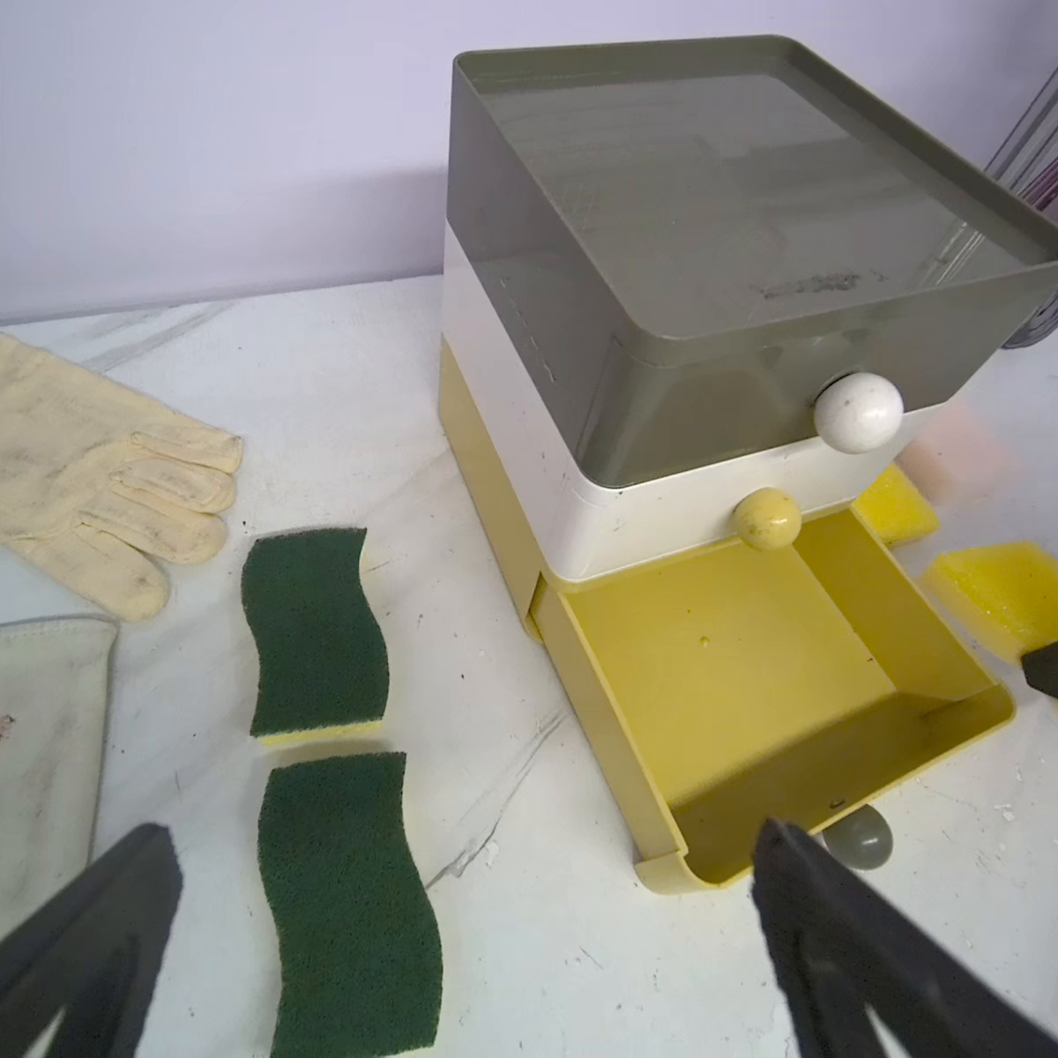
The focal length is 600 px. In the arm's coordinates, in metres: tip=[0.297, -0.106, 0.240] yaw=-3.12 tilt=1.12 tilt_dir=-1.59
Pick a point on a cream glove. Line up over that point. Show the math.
Cream glove: at (48, 460)
Going straight down, the gripper lands at: (438, 952)
Gap right in the picture ≈ -0.266 m
Gap up in the picture ≈ 0.253 m
Picture right, in the arm's axes = (cos(yaw), sin(yaw)) = (cos(-3.12), sin(-3.12)) = (-1.000, -0.022)
Picture up, in the arm's axes = (-sin(yaw), cos(yaw)) = (0.022, -1.000)
Move = gap right * picture right + gap up * picture up = -0.266 * (-1.000, -0.022) + 0.253 * (0.022, -1.000) = (0.272, -0.247) m
Target = tip + move = (0.297, -0.106) + (0.272, -0.247) = (0.569, -0.353) m
Distance to move = sqrt(0.272^2 + (-0.247)^2) = 0.367 m
Lined up already (within 0.02 m)? 0.367 >= 0.02, so no
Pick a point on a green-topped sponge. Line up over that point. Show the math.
Green-topped sponge: at (301, 589)
Going straight down, the gripper lands at: (438, 952)
Gap right in the picture ≈ -0.083 m
Gap up in the picture ≈ 0.161 m
Picture right, in the arm's axes = (cos(yaw), sin(yaw)) = (cos(-3.12), sin(-3.12)) = (-1.000, -0.022)
Picture up, in the arm's axes = (-sin(yaw), cos(yaw)) = (0.022, -1.000)
Move = gap right * picture right + gap up * picture up = -0.083 * (-1.000, -0.022) + 0.161 * (0.022, -1.000) = (0.087, -0.159) m
Target = tip + move = (0.297, -0.106) + (0.087, -0.159) = (0.384, -0.265) m
Distance to move = sqrt(0.087^2 + (-0.159)^2) = 0.181 m
Lined up already (within 0.02 m)? 0.181 >= 0.02, so no
